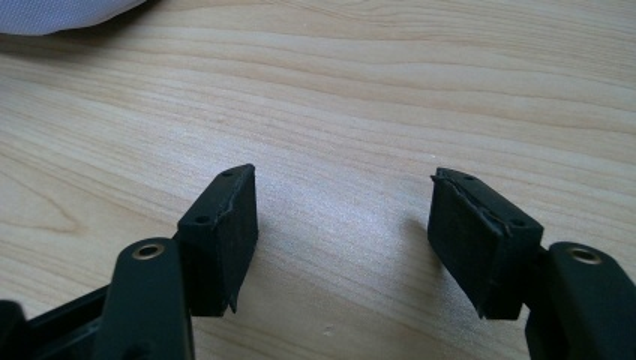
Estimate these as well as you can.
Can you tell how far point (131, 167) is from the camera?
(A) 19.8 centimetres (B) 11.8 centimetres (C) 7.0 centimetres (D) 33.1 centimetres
B
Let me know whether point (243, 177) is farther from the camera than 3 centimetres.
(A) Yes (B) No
A
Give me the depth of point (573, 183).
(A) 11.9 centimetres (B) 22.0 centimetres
A
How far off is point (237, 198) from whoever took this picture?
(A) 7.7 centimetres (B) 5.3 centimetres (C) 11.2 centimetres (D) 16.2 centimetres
A
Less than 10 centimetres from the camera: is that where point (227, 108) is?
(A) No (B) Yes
A
